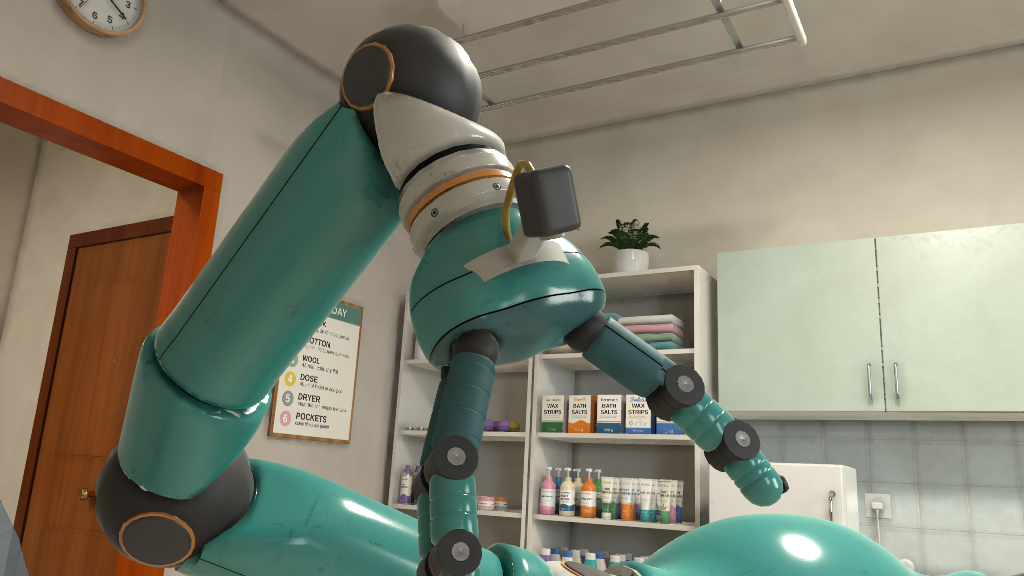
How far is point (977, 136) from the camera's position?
289.5 cm

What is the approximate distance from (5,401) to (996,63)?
450.8cm

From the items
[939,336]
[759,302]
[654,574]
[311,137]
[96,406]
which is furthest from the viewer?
[96,406]

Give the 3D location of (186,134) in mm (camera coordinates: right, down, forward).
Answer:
(-1131, -534, 2727)

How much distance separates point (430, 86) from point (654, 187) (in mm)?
3232

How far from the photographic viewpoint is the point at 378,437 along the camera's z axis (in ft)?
11.421

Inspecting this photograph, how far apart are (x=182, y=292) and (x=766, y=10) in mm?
2260

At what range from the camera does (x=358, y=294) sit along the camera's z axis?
344.0 cm

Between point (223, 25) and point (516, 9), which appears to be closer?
point (516, 9)

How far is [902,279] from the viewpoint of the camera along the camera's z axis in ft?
8.625

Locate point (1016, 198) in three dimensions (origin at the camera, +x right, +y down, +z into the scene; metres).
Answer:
(1.790, -0.318, 2.784)

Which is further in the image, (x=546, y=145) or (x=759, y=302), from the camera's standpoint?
(x=546, y=145)

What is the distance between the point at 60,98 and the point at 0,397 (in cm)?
210.2

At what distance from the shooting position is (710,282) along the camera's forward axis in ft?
10.039

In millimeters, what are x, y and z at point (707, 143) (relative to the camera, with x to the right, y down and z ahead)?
(855, -632, 3431)

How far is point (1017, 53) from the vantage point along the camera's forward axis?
9.492ft

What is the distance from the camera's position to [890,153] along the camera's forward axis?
9.960ft

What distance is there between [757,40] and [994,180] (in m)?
0.990

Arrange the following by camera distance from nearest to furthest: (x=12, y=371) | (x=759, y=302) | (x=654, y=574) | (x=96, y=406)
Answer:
(x=654, y=574), (x=759, y=302), (x=96, y=406), (x=12, y=371)

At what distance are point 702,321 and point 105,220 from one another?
275.0 centimetres

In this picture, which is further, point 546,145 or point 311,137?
point 546,145

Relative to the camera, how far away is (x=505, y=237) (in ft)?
1.111

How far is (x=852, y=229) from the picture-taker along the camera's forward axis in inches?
119.70
